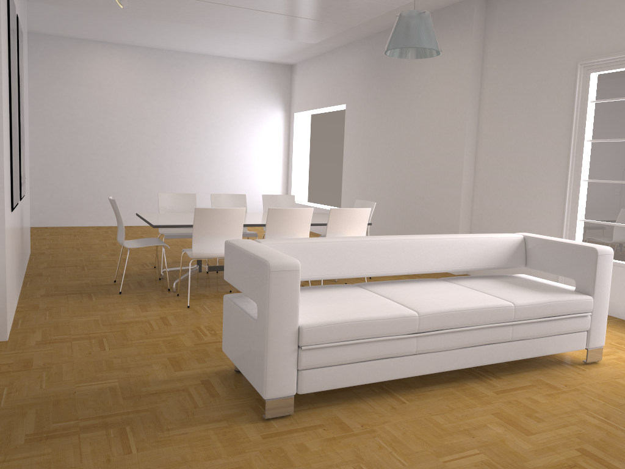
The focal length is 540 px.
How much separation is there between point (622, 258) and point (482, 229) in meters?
1.86

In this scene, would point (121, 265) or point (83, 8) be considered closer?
point (121, 265)

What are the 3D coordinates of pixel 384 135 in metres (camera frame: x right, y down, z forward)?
(1.14, -1.39, 8.53)

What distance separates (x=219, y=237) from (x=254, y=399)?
7.11 ft

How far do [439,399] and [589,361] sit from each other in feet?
4.62

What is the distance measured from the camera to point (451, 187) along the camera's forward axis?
710 cm

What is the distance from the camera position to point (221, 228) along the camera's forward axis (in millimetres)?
4988

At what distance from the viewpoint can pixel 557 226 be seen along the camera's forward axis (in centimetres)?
583

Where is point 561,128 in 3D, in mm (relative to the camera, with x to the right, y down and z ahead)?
(2656, -1007, 5764)

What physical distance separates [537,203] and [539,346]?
9.32ft

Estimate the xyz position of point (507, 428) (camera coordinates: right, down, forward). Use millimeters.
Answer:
(1031, 1085, 2861)

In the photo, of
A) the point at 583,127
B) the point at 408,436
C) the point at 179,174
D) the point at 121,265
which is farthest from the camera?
the point at 179,174

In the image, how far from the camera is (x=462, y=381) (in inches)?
137

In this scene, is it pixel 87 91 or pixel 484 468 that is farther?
pixel 87 91

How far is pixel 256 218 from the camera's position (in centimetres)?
604

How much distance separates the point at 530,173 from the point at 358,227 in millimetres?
2154

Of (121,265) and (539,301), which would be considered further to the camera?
(121,265)

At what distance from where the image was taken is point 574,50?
5.62m

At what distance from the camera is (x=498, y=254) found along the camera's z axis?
13.8 feet

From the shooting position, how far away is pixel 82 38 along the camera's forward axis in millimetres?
10018

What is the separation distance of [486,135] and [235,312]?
186 inches

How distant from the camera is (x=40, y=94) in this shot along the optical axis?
32.3 ft

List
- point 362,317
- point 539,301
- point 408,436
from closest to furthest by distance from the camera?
point 408,436
point 362,317
point 539,301
